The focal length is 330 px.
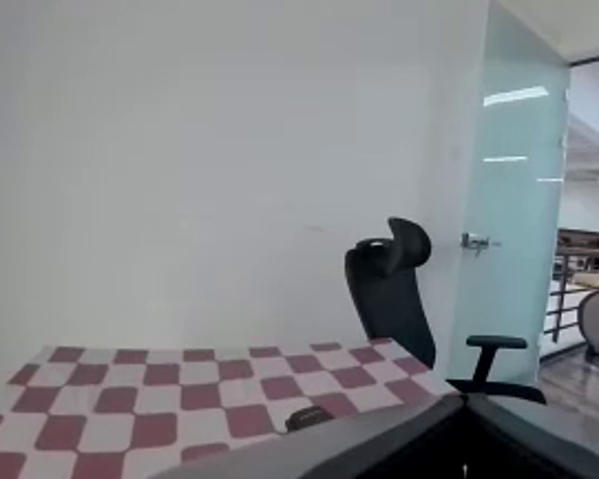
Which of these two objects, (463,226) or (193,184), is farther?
(463,226)

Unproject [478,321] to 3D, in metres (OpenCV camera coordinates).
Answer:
(0.905, 0.453, 1.565)

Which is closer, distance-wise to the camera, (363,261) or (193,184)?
(363,261)

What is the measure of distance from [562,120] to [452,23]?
1.018 metres

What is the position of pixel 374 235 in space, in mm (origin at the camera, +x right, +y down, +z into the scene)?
(316, -19, 1446)

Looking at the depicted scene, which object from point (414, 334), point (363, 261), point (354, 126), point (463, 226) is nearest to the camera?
point (363, 261)

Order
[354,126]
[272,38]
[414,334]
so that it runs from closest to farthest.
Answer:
1. [414,334]
2. [272,38]
3. [354,126]

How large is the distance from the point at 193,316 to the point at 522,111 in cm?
189.3

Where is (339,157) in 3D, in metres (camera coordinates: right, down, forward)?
(0.148, -0.330, 1.365)

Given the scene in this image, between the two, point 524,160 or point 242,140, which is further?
point 524,160

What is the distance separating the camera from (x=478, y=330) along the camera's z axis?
1572mm

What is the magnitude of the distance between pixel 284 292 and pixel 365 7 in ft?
4.064

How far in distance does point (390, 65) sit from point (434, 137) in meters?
0.396

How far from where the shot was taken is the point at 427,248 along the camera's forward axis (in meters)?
1.136

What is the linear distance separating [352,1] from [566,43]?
5.210ft

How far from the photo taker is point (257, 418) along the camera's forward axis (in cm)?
51.6

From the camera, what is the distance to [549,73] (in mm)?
1530

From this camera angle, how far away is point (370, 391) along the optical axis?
58.5 cm

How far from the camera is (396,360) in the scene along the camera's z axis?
71.5 centimetres

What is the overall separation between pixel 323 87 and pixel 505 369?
191.3cm

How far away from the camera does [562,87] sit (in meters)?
1.578

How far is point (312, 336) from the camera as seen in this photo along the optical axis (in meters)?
1.413

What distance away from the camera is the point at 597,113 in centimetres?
189.2
